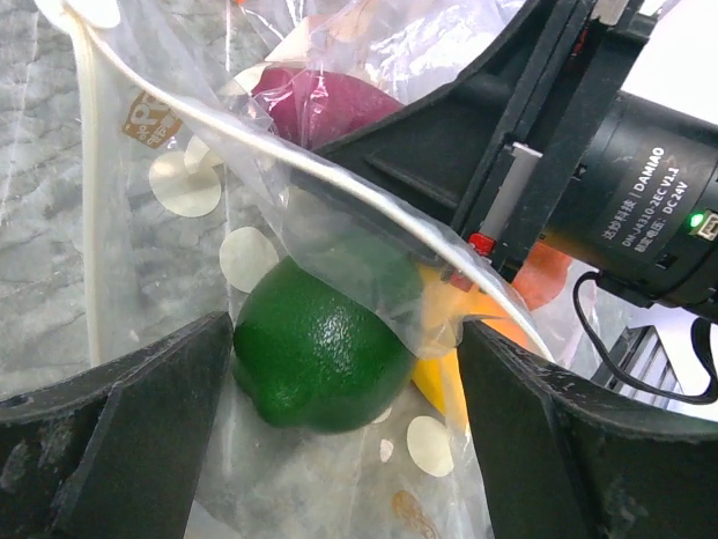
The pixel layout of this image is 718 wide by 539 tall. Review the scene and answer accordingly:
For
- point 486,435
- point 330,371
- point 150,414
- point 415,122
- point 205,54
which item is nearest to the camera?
point 150,414

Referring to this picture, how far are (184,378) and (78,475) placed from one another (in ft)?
0.138

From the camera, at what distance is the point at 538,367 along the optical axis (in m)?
0.101

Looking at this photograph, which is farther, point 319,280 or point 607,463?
point 319,280

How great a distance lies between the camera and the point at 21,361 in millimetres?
132

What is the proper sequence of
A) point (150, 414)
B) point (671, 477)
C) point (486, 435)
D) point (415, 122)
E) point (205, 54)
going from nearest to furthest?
point (671, 477) → point (150, 414) → point (486, 435) → point (415, 122) → point (205, 54)

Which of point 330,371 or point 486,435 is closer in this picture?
point 486,435

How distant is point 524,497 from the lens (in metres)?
0.089

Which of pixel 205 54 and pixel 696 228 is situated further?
pixel 205 54

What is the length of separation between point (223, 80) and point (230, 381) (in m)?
0.137

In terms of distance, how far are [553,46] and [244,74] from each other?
14.6 centimetres

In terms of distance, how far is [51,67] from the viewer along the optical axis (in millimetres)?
163

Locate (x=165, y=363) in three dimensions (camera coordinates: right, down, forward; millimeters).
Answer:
(-43, 21, 100)

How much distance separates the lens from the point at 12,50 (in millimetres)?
156

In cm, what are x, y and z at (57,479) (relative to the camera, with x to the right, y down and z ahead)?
(-4.4, 3.0, 6.4)

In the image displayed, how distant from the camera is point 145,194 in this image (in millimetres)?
172

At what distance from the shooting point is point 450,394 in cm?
23.0

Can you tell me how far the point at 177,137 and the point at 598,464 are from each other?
186mm

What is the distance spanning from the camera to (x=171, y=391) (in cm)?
10.2

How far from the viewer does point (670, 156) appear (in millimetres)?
129

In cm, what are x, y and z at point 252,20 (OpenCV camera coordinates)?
(-5.7, -13.3, 24.1)

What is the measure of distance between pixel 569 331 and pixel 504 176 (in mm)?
292

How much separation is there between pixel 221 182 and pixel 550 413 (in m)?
0.163
